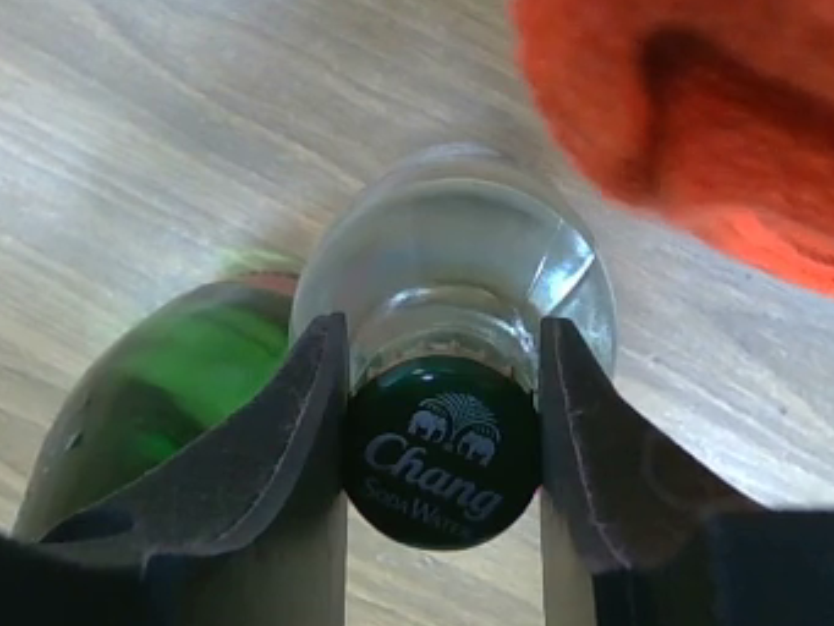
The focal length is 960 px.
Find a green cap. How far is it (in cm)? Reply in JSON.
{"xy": [443, 429], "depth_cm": 10.0}
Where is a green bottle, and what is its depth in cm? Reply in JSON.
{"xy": [204, 355], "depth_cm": 20.1}
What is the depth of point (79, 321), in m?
0.293
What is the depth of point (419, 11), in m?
0.281
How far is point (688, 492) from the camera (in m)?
0.082
